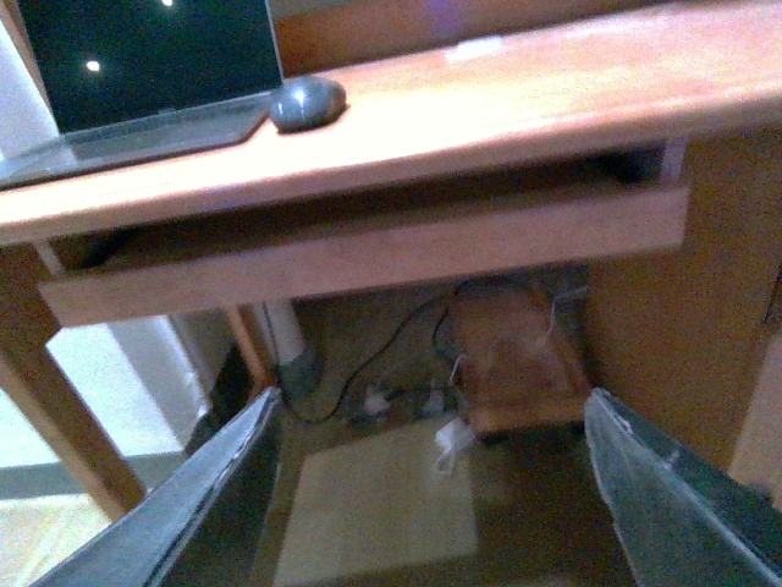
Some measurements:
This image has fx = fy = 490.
the mouse vertical displacement from end effector boresight, wrist camera	up by 0.6 cm
the mouse lateral displacement from the gripper axis	left by 8.3 cm
the mouse along-axis offset from the gripper tips	37.3 cm
